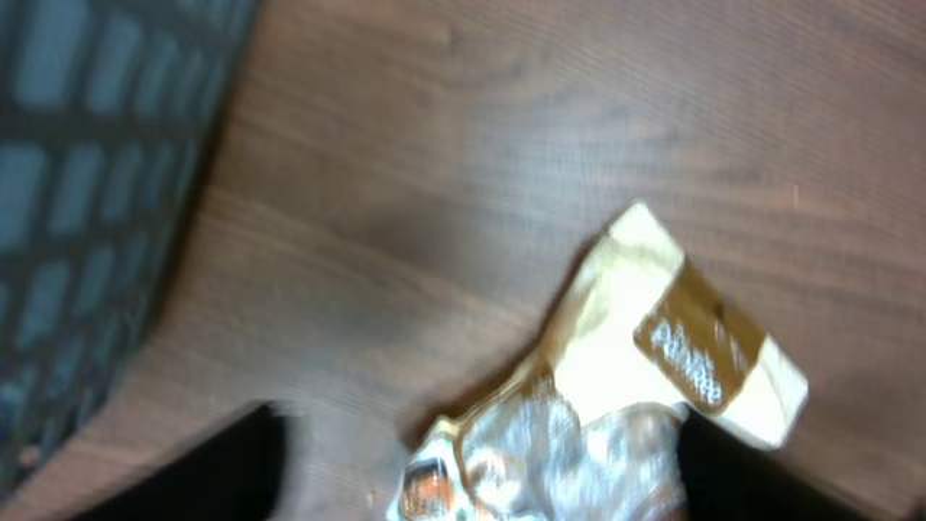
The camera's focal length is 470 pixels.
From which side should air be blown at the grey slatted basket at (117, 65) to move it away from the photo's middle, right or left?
right
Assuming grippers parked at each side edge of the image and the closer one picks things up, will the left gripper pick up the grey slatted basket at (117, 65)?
yes
